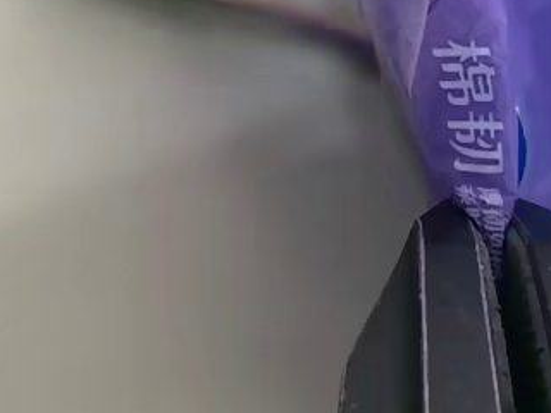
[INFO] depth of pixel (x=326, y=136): 11cm
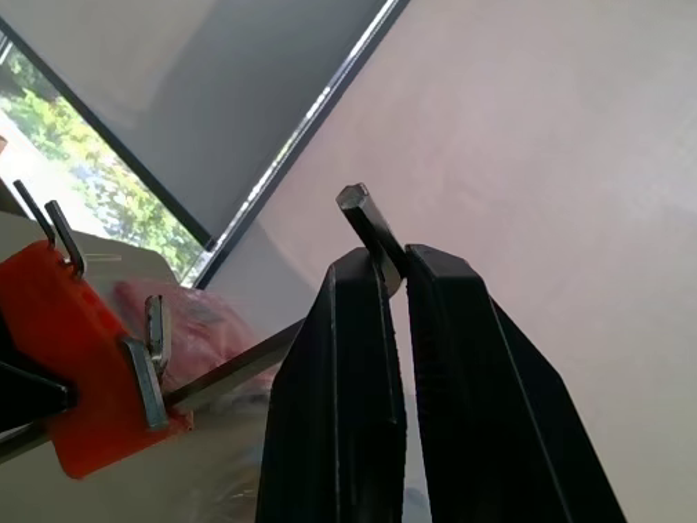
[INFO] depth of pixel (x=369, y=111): 85cm
